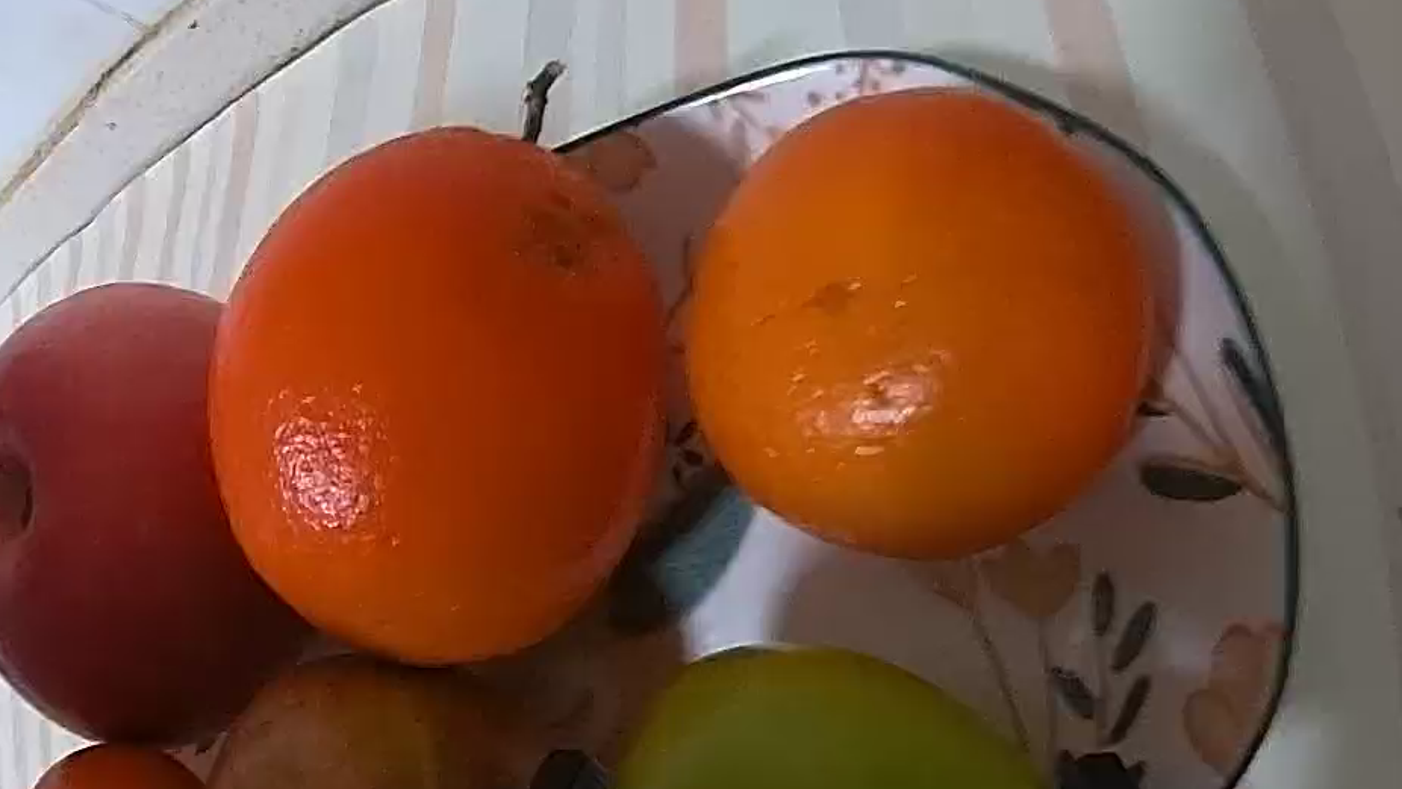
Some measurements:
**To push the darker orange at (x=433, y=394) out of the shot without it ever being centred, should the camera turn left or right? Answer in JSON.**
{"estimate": "right"}

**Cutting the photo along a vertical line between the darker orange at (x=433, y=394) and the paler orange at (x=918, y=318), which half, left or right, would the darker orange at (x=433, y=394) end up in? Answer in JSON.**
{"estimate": "left"}

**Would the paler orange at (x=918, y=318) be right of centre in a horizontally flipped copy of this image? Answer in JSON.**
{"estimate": "no"}

